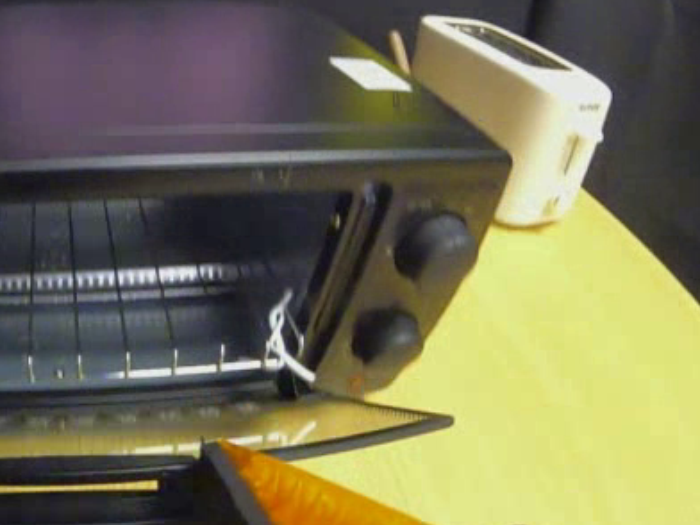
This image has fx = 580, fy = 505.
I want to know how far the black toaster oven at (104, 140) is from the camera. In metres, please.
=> approx. 0.179 m
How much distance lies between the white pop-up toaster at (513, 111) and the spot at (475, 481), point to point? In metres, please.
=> approx. 0.374 m
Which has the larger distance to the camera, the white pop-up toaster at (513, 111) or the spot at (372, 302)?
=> the white pop-up toaster at (513, 111)
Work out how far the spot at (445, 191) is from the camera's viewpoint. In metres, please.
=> approx. 0.254 m
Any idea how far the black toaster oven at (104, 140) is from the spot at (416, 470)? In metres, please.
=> approx. 0.290 m
